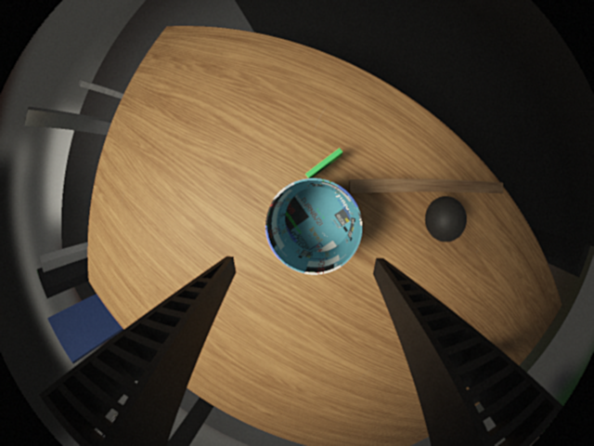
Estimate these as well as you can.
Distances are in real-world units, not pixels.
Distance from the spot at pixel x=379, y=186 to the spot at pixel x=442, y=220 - 0.101 m
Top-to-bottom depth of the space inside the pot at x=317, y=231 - 0.071 m
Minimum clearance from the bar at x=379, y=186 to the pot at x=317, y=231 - 0.009 m
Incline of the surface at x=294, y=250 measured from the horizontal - 84 deg
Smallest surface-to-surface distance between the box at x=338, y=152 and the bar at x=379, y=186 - 0.035 m
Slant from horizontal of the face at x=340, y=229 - 0 deg
